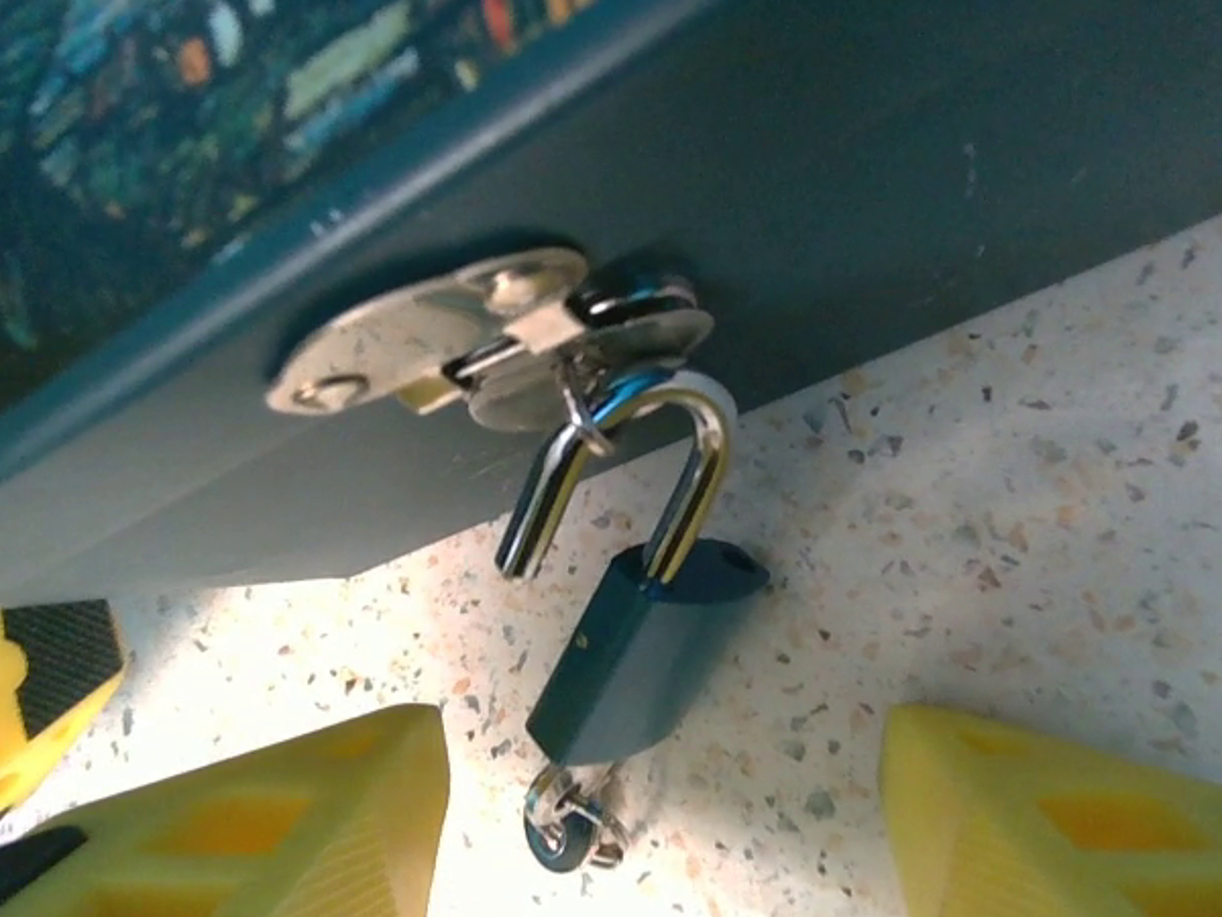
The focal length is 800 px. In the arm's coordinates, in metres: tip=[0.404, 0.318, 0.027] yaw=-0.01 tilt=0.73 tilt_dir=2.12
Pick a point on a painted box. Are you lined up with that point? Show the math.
Painted box: pixel (974, 176)
Spot straight below the gripper: (662, 744)
Gap right in the image ~ 0.040 m
Gap up in the image ~ 0.048 m
Image right, in the arm's axes = (cos(yaw), sin(yaw)) = (cos(-0.01), sin(-0.01)) = (1.000, -0.010)
Image up, in the arm's axes = (-sin(yaw), cos(yaw)) = (0.010, 1.000)
Move = gap right * image right + gap up * image up = 0.040 * (1.000, -0.010) + 0.048 * (0.010, 1.000) = (0.040, 0.048) m
Goal = tip + move = (0.404, 0.318) + (0.040, 0.048) = (0.444, 0.366) m
Distance to move = sqrt(0.040**2 + 0.048**2) = 0.062 m
Lined up (within 0.02 m)? 0.062 >= 0.02, so no
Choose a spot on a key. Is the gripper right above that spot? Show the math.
Key: pixel (573, 824)
Spot straight below the gripper: (662, 744)
Gap right in the image ~ -0.019 m
Gap up in the image ~ -0.014 m
Image right, in the arm's axes = (cos(yaw), sin(yaw)) = (cos(-0.01), sin(-0.01)) = (1.000, -0.010)
Image up, in the arm's axes = (-sin(yaw), cos(yaw)) = (0.010, 1.000)
Move = gap right * image right + gap up * image up = -0.019 * (1.000, -0.010) + (-0.014) * (0.010, 1.000) = (-0.019, -0.014) m
Goal = tip + move = (0.404, 0.318) + (-0.019, -0.014) = (0.385, 0.304) m
Distance to move = sqrt((-0.019)**2 + (-0.014)**2) = 0.024 m
Lined up (within 0.02 m)? 0.024 >= 0.02, so no
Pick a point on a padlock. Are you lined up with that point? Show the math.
Padlock: pixel (638, 665)
Spot straight below the gripper: (662, 744)
Gap right in the image ~ 0.002 m
Gap up in the image ~ 0.010 m
Image right, in the arm's axes = (cos(yaw), sin(yaw)) = (cos(-0.01), sin(-0.01)) = (1.000, -0.010)
Image up, in the arm's axes = (-sin(yaw), cos(yaw)) = (0.010, 1.000)
Move = gap right * image right + gap up * image up = 0.002 * (1.000, -0.010) + 0.010 * (0.010, 1.000) = (0.002, 0.010) m
Goal = tip + move = (0.404, 0.318) + (0.002, 0.010) = (0.406, 0.328) m
Distance to move = sqrt(0.002**2 + 0.010**2) = 0.010 m
Lined up (within 0.02 m)? 0.010 < 0.02, so yes
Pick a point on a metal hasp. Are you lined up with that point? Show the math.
Metal hasp: pixel (475, 339)
Spot straight below the gripper: (662, 744)
Gap right in the image ~ 0.010 m, ignoring height (the point only appears left of the landing spot because of the viewpoint)
Gap up in the image ~ 0.035 m
Image right, in the arm's axes = (cos(yaw), sin(yaw)) = (cos(-0.01), sin(-0.01)) = (1.000, -0.010)
Image up, in the arm's axes = (-sin(yaw), cos(yaw)) = (0.010, 1.000)
Move = gap right * image right + gap up * image up = 0.010 * (1.000, -0.010) + 0.035 * (0.010, 1.000) = (0.010, 0.035) m
Goal = tip + move = (0.404, 0.318) + (0.010, 0.035) = (0.414, 0.353) m
Distance to move = sqrt(0.010**2 + 0.035**2) = 0.036 m
Lined up (within 0.02 m)? 0.036 >= 0.02, so no
